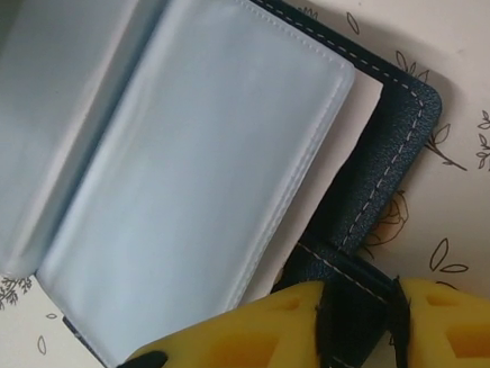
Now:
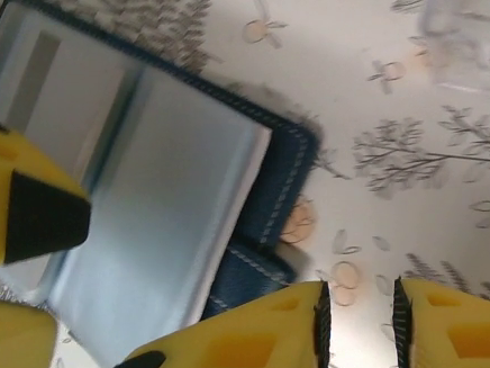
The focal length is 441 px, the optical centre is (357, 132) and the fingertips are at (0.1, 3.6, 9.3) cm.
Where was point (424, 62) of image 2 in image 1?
out of view
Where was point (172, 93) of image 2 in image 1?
[221, 11]
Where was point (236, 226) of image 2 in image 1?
[315, 216]
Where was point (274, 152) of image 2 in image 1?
[381, 116]
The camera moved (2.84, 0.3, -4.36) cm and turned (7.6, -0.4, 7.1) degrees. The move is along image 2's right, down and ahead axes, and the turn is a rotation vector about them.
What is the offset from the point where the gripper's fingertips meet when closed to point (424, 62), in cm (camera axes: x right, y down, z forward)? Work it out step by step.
In image 1: out of view, so can't triangulate
Estimated depth ≈ 13.4 cm
Right of the camera = (x - centre x) · depth / focal length = (424 - 357) · 13.4 / 441 = 2.0 cm
Down from the camera = (y - centre y) · depth / focal length = (62 - 132) · 13.4 / 441 = -2.1 cm
From the fingertips = (right, down, depth) - fingertips = (2.0, -2.1, 13.4) - (0.1, 3.6, 9.3) = (1.9, -5.7, 4.1) cm
Between the fingers? no
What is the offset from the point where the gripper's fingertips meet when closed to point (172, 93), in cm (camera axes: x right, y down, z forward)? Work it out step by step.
In image 1: (221, 11)
Lens distortion: small
Without the rotation = (221, 11) rotated by (-7.6, 0.4, -7.1) degrees = (218, 89)
Disparity in x = 218 - 172 = 46 px
Pixels from centre = 218 - 357 = -139 px
Depth = (focal length · move right - pixels from centre · move ahead) / disparity = (441 · 2.84 - (-139) · (-4.36)) / 46 = (1252.44 - 606.04) / 46 = 646.4 / 46 = 14.1 cm
Right of the camera = (x - centre x) · depth / focal length = (172 - 357) · 14.1 / 441 = -5.9 cm
Down from the camera = (y - centre y) · depth / focal length = (93 - 132) · 14.1 / 441 = -1.2 cm
From the fingertips = (right, down, depth) - fingertips = (-5.9, -1.2, 14.1) - (0.1, 3.6, 9.3) = (-6.0, -4.8, 4.8) cm
Between the fingers? no
